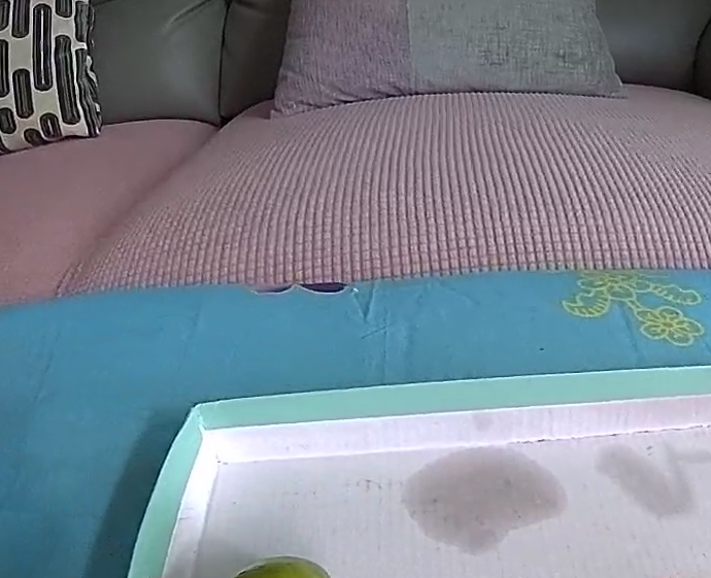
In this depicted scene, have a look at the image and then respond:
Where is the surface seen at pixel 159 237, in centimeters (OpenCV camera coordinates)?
(-14.9, -4.3, 46.7)

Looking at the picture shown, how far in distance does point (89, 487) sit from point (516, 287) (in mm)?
236

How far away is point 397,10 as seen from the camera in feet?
2.181

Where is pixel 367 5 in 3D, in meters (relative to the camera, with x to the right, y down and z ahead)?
(0.008, -0.328, 0.674)

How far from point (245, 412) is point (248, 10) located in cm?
78.7

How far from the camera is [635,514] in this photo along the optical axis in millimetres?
198

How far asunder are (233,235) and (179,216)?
0.066 m

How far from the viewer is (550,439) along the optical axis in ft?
0.775

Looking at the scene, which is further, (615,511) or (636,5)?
(636,5)

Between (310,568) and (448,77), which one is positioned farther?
(448,77)

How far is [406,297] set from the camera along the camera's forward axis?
33.8 centimetres

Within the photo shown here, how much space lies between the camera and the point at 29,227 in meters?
0.549

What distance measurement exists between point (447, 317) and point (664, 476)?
13.7 centimetres

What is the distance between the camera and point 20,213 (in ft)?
1.888

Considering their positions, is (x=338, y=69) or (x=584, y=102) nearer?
(x=584, y=102)

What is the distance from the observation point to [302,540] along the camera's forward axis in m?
0.208

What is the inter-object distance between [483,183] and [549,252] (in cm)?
9.1

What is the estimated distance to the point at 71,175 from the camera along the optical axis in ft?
2.178

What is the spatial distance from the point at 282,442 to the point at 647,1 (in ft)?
2.776

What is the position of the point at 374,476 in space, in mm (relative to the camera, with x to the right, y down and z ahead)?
(7, 70, 230)

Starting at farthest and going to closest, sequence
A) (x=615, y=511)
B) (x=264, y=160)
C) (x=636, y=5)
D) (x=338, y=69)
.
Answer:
(x=636, y=5), (x=338, y=69), (x=264, y=160), (x=615, y=511)

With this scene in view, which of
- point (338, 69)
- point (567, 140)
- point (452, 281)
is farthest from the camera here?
point (338, 69)

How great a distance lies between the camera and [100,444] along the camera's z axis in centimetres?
26.5
